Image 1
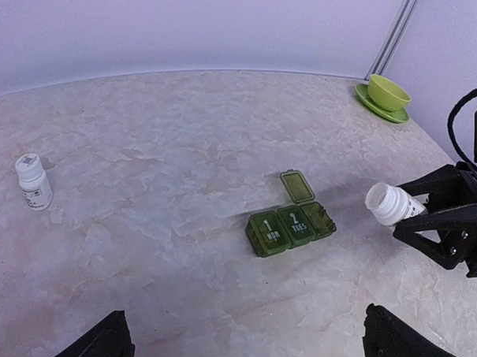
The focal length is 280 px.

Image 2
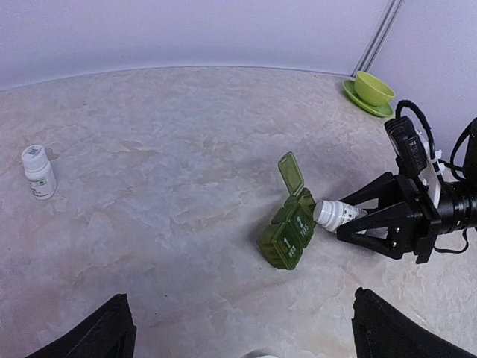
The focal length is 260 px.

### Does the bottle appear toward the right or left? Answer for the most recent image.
left

